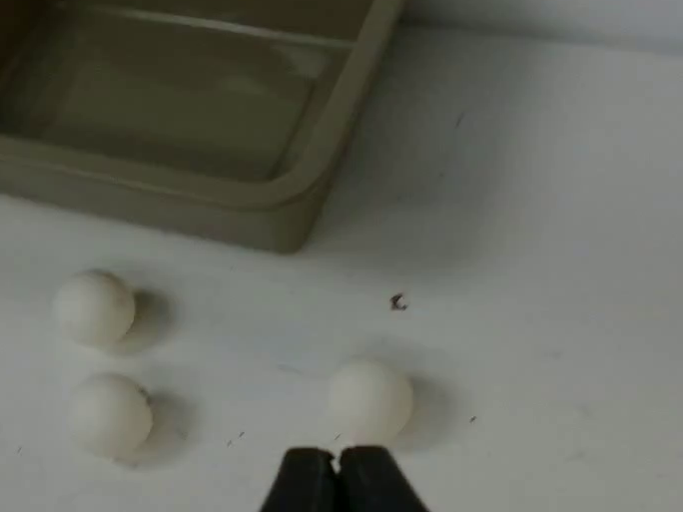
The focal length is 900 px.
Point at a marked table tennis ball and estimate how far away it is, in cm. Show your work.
Location: (371, 392)
Endpoints: (329, 401), (412, 401)
Span in the image = 412 − 329 = 83 px
Physical span ≈ 4.0 cm
Distance = focal length × physical span / span in the image = 900 × 4.0 / 83 = 43.4 cm
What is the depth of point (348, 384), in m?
0.431
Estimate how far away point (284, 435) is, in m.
0.449
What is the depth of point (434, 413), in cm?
44.5
